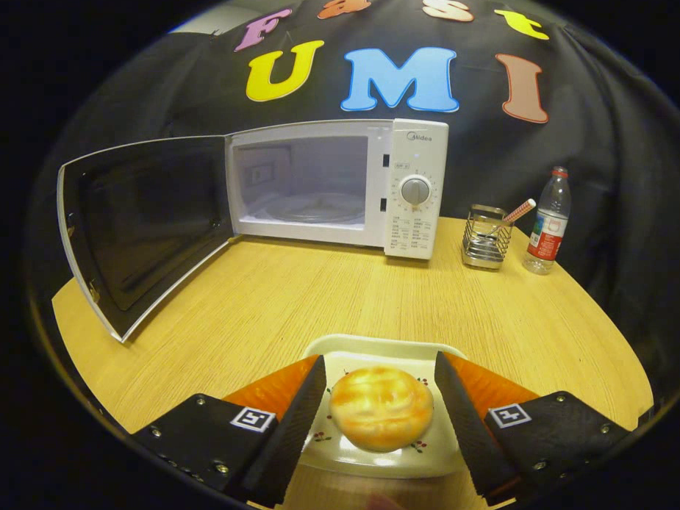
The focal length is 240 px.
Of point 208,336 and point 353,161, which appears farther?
point 353,161

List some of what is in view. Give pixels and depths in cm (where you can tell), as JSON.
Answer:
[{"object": "wire holder", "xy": [486, 239]}, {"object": "wooden table", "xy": [315, 298], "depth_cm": 30.5}, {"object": "round golden bun", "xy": [381, 407], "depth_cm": 10.9}, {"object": "white microwave", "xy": [410, 188], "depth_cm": 30.1}, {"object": "white square plate", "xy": [373, 348], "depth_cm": 20.6}, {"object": "plastic water bottle", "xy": [548, 221]}]

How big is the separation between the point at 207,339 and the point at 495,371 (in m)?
0.308

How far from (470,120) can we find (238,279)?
26.54 inches

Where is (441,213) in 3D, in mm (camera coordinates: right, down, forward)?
(276, -135, 613)

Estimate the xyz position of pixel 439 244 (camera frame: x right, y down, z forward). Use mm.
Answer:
(200, -26, 458)

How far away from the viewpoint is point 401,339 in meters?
0.231

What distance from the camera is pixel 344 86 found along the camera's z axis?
0.545 metres

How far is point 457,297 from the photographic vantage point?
0.290 metres

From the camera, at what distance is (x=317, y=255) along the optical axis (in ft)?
1.381

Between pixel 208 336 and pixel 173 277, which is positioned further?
pixel 173 277

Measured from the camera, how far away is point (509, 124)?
1.394 ft

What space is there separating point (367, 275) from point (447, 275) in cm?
12.5

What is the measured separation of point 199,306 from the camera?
0.288 meters

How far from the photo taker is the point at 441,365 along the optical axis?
0.124 m

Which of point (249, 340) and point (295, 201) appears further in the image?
point (295, 201)

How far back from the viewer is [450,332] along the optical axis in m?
0.232

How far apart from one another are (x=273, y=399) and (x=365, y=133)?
1.106 ft
